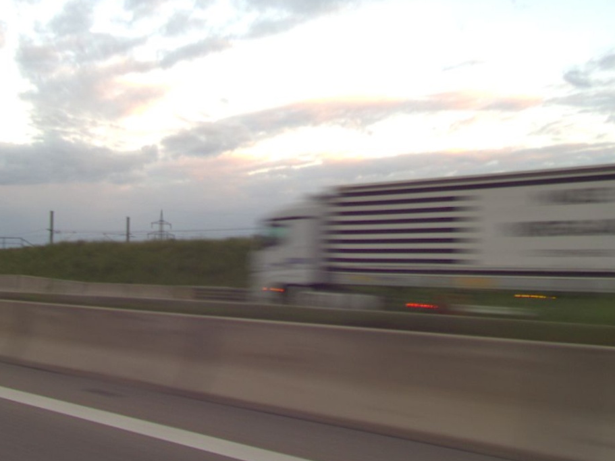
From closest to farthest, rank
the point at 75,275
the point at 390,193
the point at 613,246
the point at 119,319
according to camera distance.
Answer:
the point at 119,319 → the point at 613,246 → the point at 390,193 → the point at 75,275

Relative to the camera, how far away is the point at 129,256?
42.8 metres

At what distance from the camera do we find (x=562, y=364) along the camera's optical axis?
505 cm

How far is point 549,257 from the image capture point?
17.0m

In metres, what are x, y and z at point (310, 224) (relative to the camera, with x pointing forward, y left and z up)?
(20.79, -0.03, 0.18)

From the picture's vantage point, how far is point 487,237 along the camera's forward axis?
58.6 feet

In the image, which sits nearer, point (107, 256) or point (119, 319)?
point (119, 319)

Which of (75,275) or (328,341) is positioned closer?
(328,341)

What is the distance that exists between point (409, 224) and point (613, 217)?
491 centimetres

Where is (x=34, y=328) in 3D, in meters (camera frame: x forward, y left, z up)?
(8.73, 3.71, -1.29)

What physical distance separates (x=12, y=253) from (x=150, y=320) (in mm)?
50114

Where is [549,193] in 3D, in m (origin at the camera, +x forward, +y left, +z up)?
(17.12, -5.69, 0.85)

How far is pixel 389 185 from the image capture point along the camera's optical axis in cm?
1945

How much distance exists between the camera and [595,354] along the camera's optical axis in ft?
16.2

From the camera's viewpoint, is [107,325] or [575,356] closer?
[575,356]

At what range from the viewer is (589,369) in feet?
16.3

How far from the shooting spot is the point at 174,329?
23.6ft

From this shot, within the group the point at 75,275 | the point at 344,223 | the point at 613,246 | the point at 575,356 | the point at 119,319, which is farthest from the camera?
the point at 75,275

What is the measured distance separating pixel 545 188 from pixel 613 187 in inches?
57.5

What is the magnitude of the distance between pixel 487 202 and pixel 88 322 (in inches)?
486

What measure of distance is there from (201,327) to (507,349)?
3.17 metres

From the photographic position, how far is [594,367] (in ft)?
16.2

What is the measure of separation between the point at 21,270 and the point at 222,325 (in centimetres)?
4590
